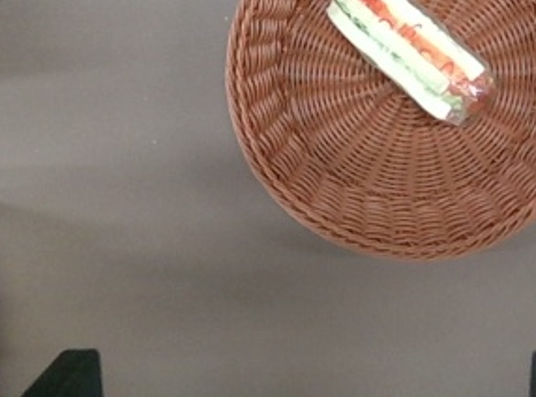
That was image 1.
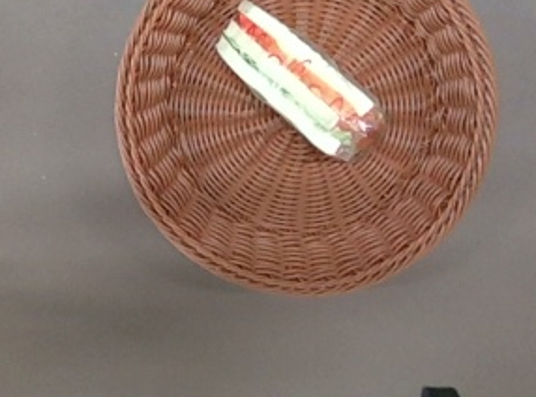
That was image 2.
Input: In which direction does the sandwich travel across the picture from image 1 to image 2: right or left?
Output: left
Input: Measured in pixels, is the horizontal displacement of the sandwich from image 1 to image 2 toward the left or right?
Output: left
